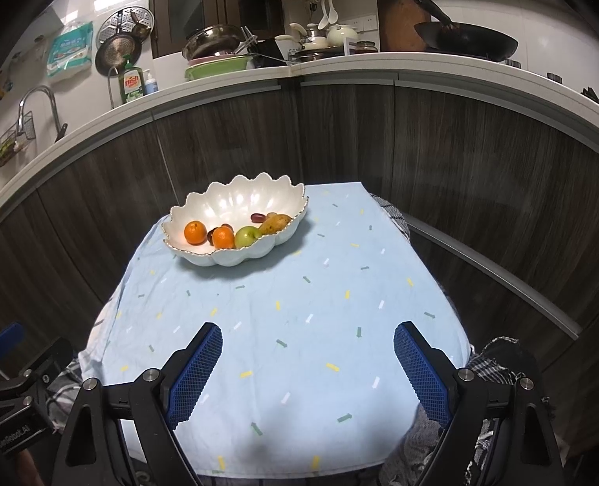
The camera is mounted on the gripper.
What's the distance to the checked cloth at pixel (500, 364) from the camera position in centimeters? 14.9cm
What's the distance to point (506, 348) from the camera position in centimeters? 16.3cm
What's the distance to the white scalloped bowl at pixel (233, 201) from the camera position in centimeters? 53.1cm
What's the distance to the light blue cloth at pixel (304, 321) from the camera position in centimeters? 29.3cm
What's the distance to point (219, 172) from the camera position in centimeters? 67.1cm
